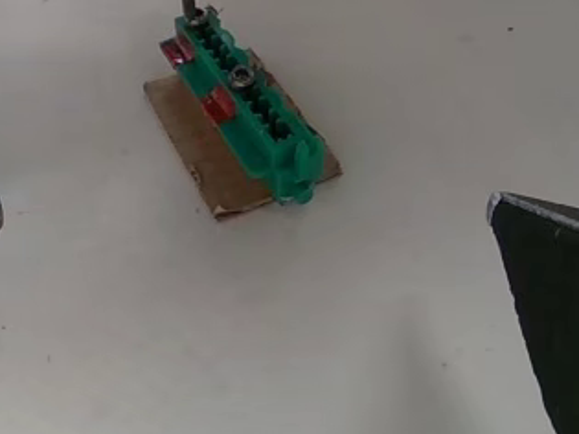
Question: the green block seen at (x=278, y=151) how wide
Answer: roughly 1.4 cm

